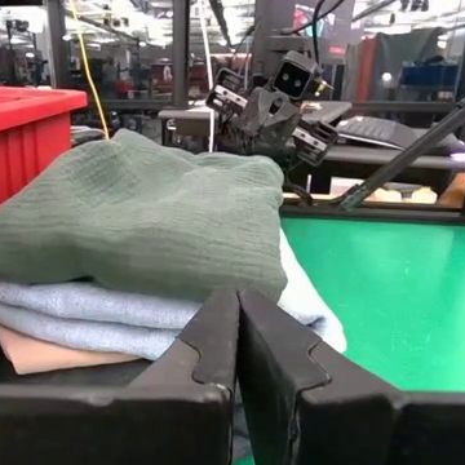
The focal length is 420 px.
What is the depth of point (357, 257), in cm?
58.3
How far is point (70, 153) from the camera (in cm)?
32.4
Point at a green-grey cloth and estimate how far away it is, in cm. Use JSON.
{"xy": [145, 217], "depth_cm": 24.2}
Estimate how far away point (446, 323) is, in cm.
42.8
